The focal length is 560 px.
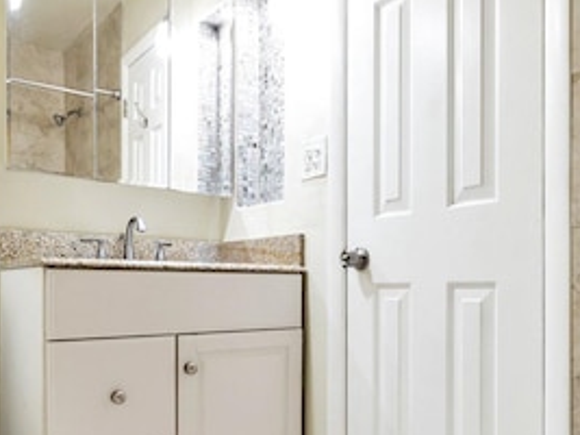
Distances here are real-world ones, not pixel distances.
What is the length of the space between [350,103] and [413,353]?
2.32 ft

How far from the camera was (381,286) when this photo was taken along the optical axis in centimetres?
147

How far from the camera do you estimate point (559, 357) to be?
3.30ft

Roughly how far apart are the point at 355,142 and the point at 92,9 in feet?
3.28

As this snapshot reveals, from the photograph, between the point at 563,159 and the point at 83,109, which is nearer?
the point at 563,159

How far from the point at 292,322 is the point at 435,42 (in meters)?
0.85

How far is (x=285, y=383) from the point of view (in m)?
1.62

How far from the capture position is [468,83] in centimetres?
131

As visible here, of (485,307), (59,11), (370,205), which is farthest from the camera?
(59,11)

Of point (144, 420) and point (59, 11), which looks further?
point (59, 11)

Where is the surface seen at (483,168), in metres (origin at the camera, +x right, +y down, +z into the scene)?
(0.43, -0.10, 1.25)

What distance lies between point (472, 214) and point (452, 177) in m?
0.11

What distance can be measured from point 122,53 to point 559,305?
1.58 m

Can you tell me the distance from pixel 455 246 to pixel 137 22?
1.36 meters

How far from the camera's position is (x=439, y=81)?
137cm

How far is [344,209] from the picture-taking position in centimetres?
159

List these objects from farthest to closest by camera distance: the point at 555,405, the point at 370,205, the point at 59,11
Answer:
the point at 59,11
the point at 370,205
the point at 555,405

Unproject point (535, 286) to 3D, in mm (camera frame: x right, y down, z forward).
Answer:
(491, 143, 1105)

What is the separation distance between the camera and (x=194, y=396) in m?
1.44

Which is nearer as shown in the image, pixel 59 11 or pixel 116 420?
pixel 116 420

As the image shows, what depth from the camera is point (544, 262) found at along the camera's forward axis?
1.09 meters

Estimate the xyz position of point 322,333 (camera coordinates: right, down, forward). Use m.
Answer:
(0.10, 0.35, 1.61)

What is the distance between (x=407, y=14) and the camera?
149cm
